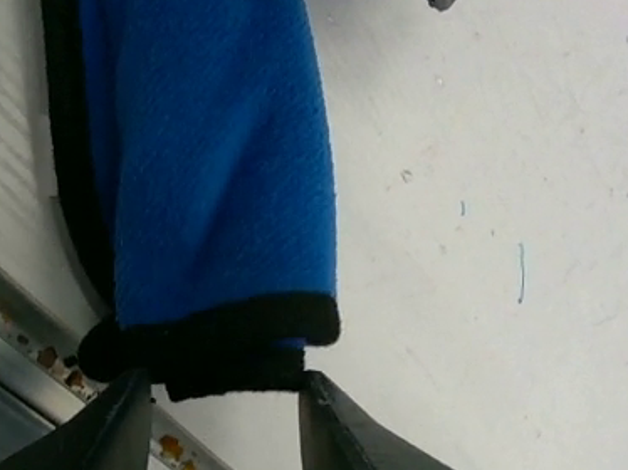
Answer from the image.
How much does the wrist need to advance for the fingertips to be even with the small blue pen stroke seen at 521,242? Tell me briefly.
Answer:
106 mm or so.
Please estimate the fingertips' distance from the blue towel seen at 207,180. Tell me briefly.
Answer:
About 46 mm.
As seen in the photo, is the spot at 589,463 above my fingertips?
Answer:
No.
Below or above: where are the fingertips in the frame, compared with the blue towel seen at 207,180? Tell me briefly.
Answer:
The fingertips appear below the blue towel seen at 207,180 in the frame.
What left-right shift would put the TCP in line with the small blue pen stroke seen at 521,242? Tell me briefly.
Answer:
117 mm to the right, more or less.
